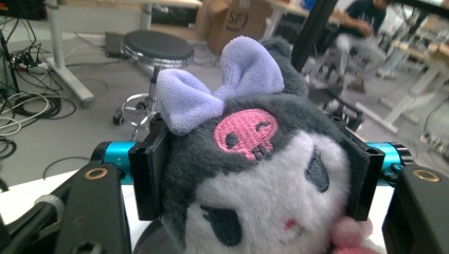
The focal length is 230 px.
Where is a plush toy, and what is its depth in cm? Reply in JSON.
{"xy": [264, 173], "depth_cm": 7.3}
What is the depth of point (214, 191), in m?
0.073
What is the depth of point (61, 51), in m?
1.357
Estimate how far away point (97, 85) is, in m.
1.476
